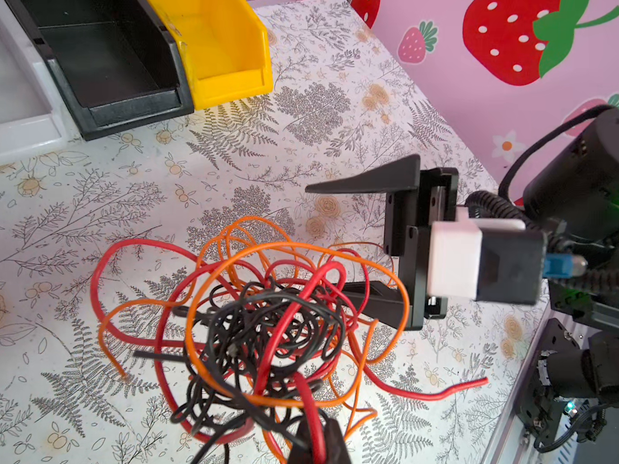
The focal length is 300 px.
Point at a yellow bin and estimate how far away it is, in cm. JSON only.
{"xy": [215, 26], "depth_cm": 43.3}
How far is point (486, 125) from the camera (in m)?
0.635
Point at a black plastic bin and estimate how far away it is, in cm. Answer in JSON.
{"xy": [102, 39], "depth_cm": 37.6}
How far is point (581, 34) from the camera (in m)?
0.479
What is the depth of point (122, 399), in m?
0.267
